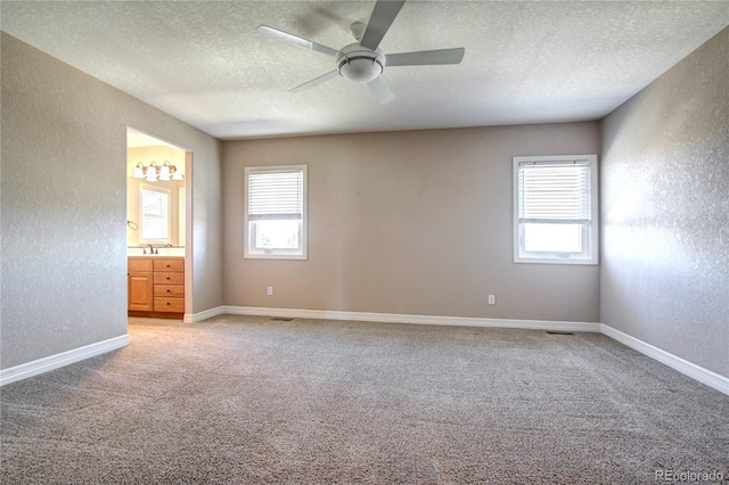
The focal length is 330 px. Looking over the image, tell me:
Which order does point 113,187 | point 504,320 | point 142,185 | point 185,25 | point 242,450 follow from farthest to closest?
1. point 142,185
2. point 504,320
3. point 113,187
4. point 185,25
5. point 242,450

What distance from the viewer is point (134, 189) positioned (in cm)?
533

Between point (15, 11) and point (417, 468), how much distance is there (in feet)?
12.3

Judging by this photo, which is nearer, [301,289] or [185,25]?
[185,25]

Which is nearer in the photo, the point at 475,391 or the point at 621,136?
the point at 475,391

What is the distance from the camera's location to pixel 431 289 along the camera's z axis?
14.8ft

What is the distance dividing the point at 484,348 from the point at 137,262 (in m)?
4.76

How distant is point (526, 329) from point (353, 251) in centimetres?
247

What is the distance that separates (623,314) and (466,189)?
88.5 inches

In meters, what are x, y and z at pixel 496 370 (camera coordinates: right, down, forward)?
(1.12, 1.09, 2.84)

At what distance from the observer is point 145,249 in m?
5.20

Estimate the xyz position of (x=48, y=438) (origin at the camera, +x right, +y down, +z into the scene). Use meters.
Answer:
(-1.72, 1.07, 1.81)

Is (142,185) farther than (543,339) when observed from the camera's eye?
Yes

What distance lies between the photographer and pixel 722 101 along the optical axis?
246 centimetres

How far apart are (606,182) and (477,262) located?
1759mm

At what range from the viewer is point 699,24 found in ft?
7.66

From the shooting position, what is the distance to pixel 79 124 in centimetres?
304

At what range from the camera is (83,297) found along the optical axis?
3070 millimetres

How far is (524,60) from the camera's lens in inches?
110

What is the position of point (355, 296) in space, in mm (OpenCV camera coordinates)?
(-122, 770, 4734)

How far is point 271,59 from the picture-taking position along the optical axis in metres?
2.81

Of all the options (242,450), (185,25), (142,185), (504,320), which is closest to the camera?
(242,450)

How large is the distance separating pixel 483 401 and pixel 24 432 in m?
2.77
